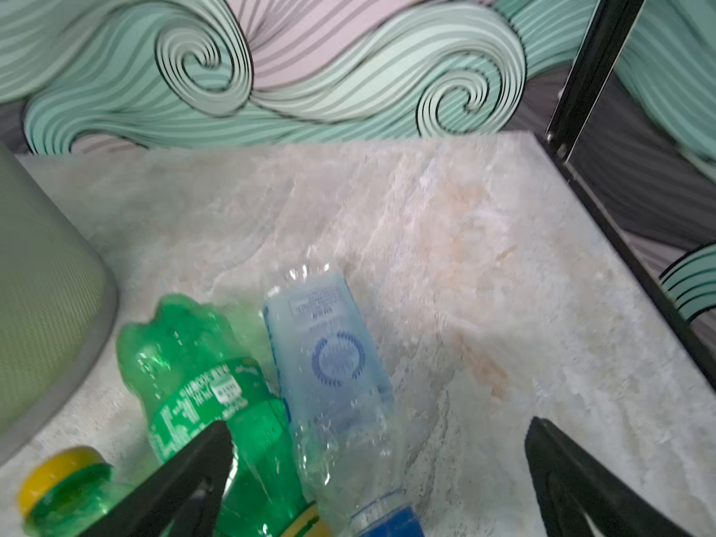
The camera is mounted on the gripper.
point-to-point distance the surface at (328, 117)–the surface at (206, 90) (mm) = 161
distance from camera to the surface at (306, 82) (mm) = 401
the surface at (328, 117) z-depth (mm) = 428
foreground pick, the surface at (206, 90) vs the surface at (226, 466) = surface at (226, 466)
